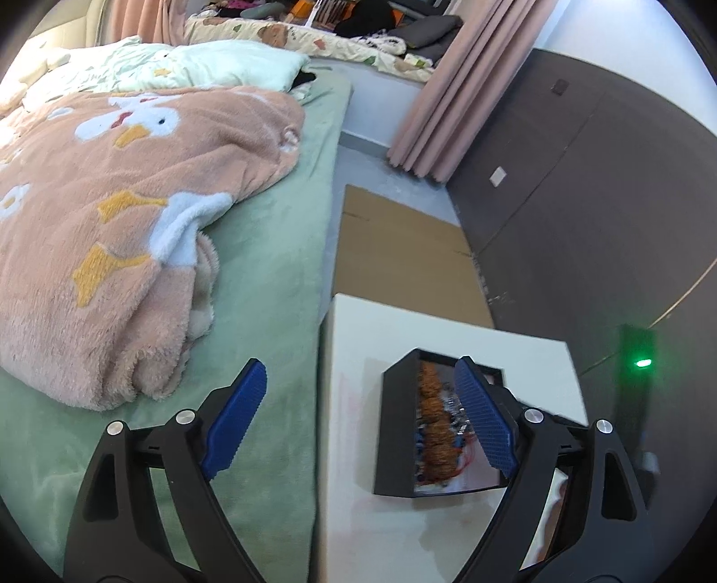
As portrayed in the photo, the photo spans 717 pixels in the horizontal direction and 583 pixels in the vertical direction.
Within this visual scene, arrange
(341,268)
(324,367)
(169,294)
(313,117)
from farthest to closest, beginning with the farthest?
1. (341,268)
2. (313,117)
3. (324,367)
4. (169,294)

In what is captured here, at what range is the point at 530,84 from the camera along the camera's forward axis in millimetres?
949

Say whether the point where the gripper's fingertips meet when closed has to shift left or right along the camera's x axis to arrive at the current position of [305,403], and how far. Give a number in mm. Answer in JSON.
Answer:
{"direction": "left", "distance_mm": 44}

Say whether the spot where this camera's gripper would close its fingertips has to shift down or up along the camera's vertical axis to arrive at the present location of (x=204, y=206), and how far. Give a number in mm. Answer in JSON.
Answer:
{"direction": "up", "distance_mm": 108}

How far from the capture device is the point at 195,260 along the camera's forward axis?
19.8 centimetres

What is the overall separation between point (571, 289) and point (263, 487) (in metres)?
0.968

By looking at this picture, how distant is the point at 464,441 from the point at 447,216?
141.9 cm

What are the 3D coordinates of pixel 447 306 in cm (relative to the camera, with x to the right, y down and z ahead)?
(33.4, 7.0, 100.6)

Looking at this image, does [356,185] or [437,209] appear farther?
[437,209]

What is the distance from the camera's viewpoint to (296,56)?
563mm

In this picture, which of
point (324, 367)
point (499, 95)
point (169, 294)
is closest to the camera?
point (169, 294)

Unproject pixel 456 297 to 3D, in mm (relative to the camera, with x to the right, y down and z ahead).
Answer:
(389, 37, 1057)

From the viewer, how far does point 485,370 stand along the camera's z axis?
0.228m

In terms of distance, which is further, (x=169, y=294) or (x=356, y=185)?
(x=356, y=185)

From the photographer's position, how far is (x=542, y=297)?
832 mm

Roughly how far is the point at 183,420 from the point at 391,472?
0.526 feet

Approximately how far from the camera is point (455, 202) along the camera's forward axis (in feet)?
5.044

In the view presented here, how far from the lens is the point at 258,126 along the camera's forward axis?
341 millimetres

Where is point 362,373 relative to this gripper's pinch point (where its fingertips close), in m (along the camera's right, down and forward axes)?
(0.003, 0.043, 0.112)

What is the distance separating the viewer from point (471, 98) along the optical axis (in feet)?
3.705

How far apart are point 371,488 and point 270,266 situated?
0.766ft

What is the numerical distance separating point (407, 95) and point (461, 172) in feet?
1.911

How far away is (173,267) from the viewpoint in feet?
0.585

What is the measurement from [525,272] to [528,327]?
0.218m

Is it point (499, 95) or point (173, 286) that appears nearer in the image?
point (173, 286)

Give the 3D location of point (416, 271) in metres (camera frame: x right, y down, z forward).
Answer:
(0.223, -0.064, 1.060)

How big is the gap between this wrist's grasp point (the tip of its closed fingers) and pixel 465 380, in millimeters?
53
